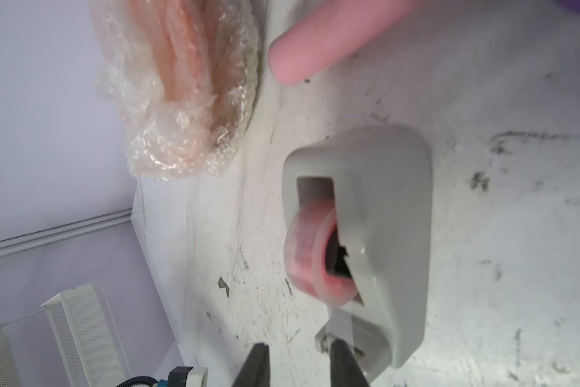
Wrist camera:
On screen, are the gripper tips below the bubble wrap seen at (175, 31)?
yes
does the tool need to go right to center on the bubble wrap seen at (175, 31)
no
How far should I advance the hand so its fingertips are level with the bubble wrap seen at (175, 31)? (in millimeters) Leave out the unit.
113
